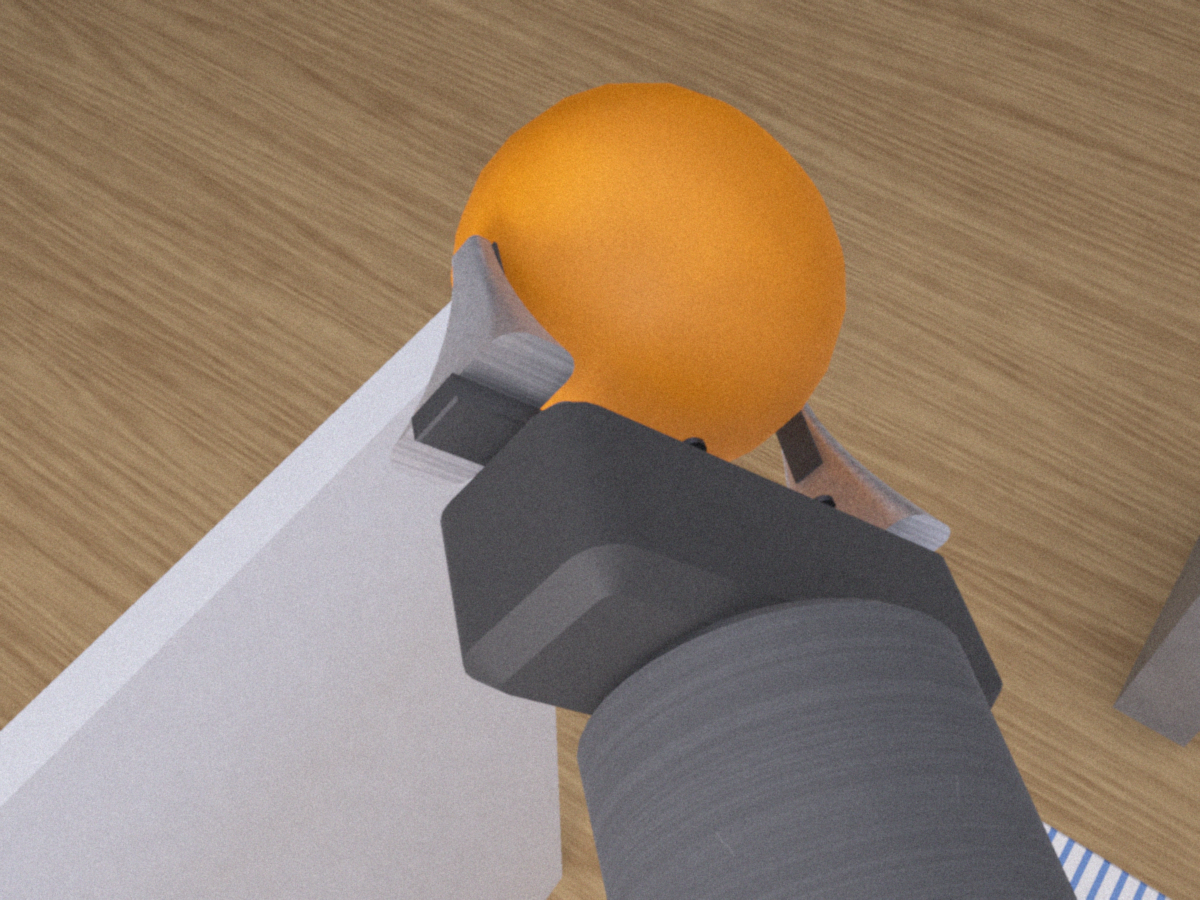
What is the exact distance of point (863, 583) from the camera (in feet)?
0.721

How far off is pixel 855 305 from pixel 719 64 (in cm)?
48.9

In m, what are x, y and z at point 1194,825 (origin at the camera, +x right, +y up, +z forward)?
(0.558, -0.352, 1.213)

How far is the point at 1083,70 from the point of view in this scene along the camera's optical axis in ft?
6.137

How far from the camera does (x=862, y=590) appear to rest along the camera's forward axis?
8.58 inches

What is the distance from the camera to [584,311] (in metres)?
0.236

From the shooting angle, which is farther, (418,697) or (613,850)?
(418,697)

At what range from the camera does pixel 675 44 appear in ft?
6.221

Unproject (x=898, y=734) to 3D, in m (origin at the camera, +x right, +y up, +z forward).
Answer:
(0.040, -0.038, 0.173)

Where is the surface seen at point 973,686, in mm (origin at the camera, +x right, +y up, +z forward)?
(55, -35, 192)

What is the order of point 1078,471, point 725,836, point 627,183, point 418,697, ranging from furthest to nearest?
1. point 1078,471
2. point 418,697
3. point 627,183
4. point 725,836

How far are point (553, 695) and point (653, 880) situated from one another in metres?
0.033

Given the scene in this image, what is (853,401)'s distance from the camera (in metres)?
1.507

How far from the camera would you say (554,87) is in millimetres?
1836

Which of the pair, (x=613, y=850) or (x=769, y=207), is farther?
(x=769, y=207)

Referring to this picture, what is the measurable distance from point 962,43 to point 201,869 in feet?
5.625

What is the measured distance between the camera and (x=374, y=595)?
0.560m

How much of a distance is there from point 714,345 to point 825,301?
0.029 meters

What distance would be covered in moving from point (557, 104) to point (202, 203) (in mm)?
1540

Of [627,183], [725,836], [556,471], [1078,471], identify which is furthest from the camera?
[1078,471]

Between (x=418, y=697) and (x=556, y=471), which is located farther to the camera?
(x=418, y=697)

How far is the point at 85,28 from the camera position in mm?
1903

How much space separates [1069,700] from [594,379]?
46.27 inches
